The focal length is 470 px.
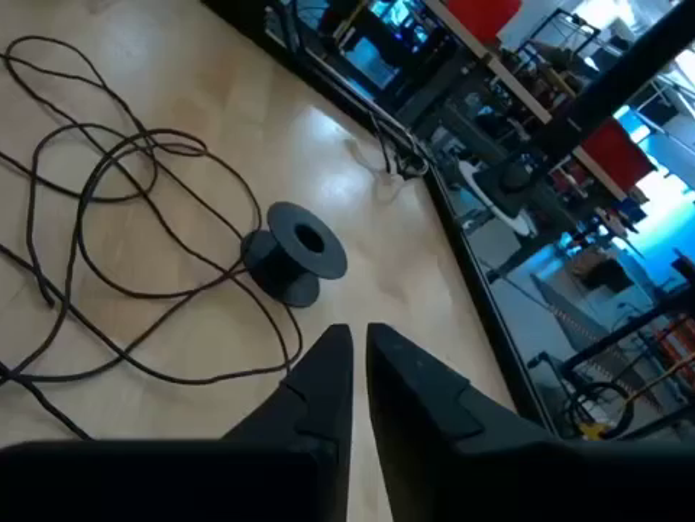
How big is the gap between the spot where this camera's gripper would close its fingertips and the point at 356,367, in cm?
21.5

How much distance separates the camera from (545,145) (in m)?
1.906

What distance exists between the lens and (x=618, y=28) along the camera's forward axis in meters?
3.507

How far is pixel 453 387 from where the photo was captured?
0.074m

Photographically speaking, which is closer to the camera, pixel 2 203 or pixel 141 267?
pixel 2 203

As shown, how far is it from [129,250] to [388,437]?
0.204 m

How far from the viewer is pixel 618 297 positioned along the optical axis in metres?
5.139

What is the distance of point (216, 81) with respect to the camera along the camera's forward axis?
457 millimetres

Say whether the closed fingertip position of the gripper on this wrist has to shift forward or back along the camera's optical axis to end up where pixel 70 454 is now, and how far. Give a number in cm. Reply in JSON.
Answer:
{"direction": "back", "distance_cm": 7.7}

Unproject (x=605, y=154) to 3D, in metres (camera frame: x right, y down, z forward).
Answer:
(1.488, -0.615, 2.827)

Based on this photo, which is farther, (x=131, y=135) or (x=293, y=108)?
(x=293, y=108)

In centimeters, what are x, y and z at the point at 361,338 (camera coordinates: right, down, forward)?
(0.9, 5.7, 34.7)

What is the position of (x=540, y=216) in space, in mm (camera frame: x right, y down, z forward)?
(1235, -283, 3120)

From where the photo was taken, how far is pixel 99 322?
0.667ft

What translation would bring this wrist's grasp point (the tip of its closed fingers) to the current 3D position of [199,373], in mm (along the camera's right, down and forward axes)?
(-75, 36, 115)

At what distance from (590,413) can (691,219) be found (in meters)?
3.044

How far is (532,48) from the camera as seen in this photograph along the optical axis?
10.295ft

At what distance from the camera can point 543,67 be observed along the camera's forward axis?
2.911 meters

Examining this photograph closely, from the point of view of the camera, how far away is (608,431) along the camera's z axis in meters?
2.450

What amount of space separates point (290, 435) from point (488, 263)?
12.383 feet

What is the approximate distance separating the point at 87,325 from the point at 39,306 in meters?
0.021

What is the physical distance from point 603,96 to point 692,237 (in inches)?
146.57

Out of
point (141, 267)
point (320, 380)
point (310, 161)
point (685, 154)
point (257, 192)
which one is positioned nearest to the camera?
point (320, 380)

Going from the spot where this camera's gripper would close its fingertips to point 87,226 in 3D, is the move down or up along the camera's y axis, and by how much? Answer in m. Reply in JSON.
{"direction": "up", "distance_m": 0.037}

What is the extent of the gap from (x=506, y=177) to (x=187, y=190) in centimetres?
190.3

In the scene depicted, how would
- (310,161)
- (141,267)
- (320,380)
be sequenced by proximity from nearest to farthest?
(320,380) < (141,267) < (310,161)
